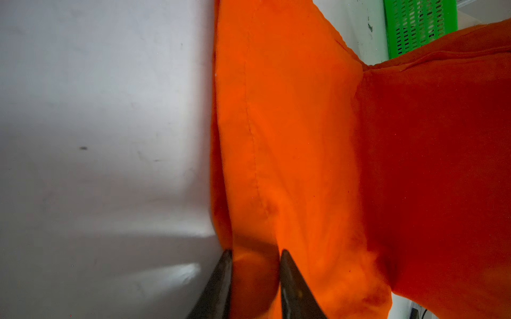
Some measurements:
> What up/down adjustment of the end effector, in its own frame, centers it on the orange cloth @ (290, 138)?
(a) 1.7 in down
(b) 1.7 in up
b
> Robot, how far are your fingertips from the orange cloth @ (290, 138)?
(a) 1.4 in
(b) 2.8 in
b
